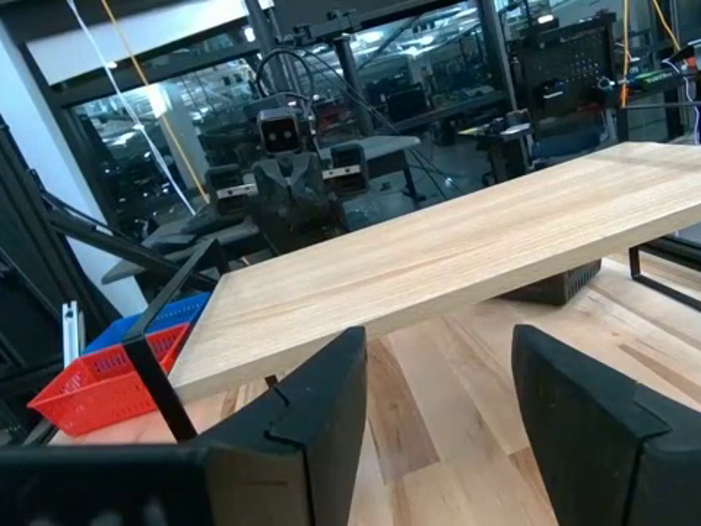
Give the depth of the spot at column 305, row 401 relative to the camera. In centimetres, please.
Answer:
7.1 centimetres.
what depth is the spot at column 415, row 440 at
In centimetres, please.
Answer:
37.8 centimetres.
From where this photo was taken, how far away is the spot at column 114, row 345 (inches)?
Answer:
26.6 inches.
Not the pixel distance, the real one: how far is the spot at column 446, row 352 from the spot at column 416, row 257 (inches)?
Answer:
7.7 inches.
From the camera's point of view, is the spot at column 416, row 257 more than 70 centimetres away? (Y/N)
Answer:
N.
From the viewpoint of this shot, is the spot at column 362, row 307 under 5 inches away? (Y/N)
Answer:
N.
